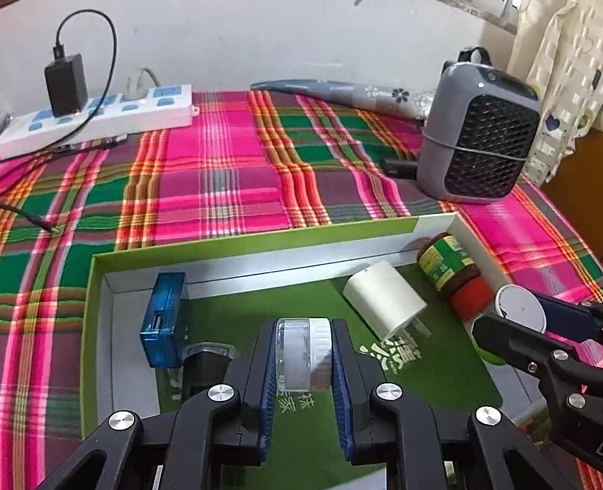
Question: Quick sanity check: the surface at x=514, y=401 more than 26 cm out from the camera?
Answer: no

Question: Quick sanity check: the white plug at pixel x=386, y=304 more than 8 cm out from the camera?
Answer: yes

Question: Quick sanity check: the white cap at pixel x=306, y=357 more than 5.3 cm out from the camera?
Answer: yes

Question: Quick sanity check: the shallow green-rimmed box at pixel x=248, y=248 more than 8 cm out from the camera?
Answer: yes

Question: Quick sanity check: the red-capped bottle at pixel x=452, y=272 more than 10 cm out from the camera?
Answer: yes

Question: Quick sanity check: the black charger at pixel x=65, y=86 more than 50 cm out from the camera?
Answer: no

